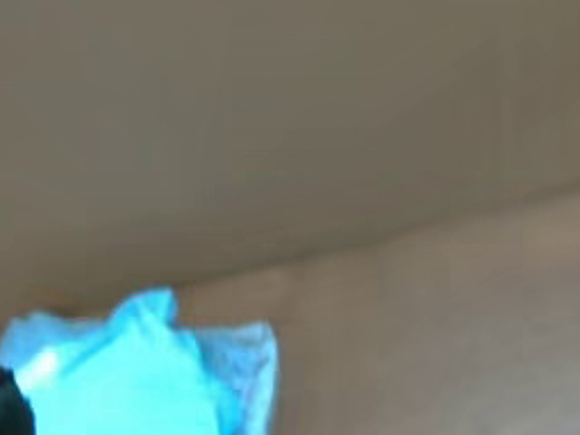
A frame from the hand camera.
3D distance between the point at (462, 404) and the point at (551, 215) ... 25.8 centimetres
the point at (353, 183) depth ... 79.9 centimetres
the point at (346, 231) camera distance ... 85.1 centimetres
